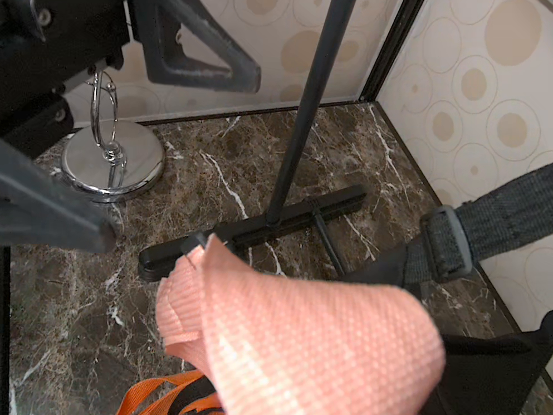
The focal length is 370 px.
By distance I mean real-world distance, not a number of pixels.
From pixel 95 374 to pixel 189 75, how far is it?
0.423 meters

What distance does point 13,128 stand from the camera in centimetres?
17.2

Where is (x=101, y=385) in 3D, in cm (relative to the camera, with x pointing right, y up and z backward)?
(-19.9, -19.0, -50.4)

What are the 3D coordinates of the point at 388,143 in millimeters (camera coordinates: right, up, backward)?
(260, 137, -817)

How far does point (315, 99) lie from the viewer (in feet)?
1.341

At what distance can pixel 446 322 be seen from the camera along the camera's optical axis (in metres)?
0.628

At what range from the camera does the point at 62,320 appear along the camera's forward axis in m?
0.532

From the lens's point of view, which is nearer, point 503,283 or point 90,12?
point 90,12

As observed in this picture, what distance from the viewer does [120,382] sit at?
509 mm

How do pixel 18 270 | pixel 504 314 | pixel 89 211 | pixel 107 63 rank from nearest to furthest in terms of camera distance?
pixel 89 211, pixel 107 63, pixel 18 270, pixel 504 314

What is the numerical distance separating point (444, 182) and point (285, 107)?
1.289 feet

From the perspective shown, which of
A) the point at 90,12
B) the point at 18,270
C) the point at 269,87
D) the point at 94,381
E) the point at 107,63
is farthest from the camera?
the point at 269,87

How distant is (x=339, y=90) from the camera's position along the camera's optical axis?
35.38 inches

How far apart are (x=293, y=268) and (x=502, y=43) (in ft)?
1.674

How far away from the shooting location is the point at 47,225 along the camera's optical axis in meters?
0.137

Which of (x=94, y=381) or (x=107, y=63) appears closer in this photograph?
(x=107, y=63)

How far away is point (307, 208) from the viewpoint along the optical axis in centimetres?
65.1

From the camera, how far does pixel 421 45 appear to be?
2.434ft

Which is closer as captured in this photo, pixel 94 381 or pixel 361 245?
pixel 94 381

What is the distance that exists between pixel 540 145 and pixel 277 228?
18.05 inches

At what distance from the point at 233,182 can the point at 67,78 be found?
49.4 centimetres

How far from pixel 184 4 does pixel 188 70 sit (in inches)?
1.45

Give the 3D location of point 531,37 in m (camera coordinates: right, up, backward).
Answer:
(0.414, 0.256, -0.524)
